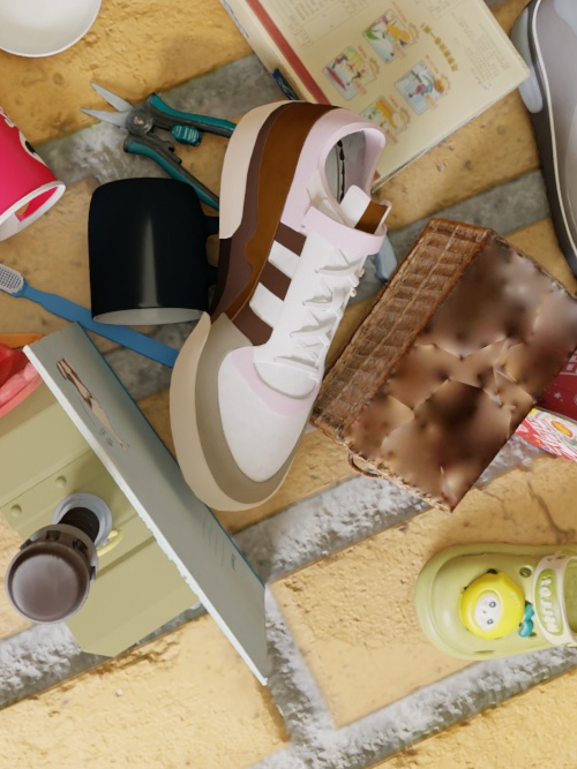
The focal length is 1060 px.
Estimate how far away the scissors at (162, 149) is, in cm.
79.7
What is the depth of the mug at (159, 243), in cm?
77.2
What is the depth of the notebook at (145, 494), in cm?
72.2
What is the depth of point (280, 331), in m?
0.669
